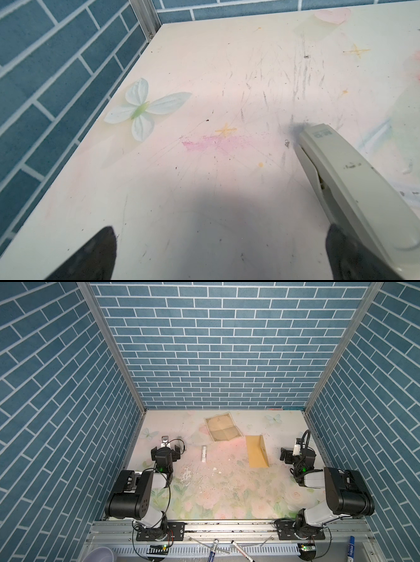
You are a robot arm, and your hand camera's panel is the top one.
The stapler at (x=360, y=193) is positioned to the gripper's right.
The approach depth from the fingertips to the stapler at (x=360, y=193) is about 32 millimetres.
